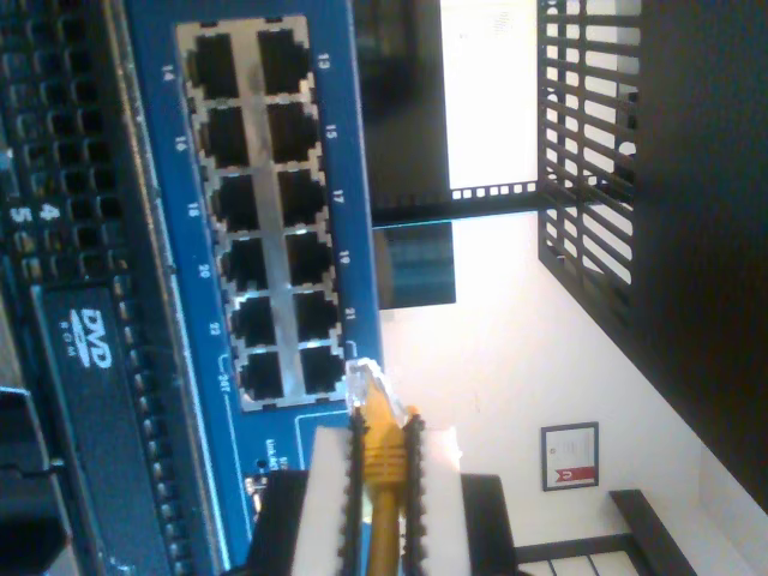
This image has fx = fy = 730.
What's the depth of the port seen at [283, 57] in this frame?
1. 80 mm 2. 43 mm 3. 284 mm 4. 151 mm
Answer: 4
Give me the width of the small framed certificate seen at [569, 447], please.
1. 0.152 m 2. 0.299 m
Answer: 2
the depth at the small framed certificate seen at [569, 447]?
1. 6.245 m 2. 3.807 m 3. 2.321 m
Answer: 2
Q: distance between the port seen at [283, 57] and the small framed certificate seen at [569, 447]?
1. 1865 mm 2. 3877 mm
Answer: 2
